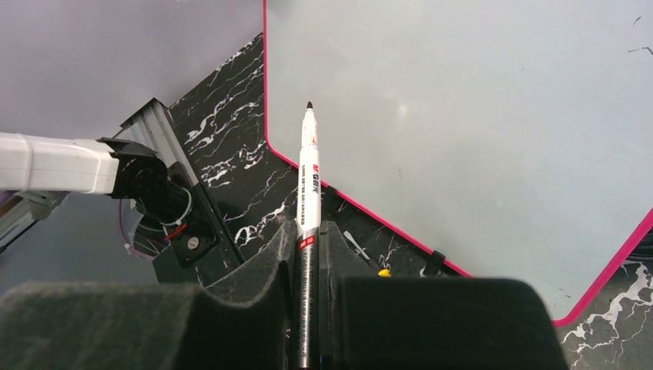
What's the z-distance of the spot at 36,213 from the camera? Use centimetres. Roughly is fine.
68 cm
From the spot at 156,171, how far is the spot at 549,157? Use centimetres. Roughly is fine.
44 cm
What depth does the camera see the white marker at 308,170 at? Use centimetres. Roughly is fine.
15 cm
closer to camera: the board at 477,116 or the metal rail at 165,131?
The board
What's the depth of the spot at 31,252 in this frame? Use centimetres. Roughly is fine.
65 cm
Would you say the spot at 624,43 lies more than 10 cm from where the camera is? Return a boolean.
True
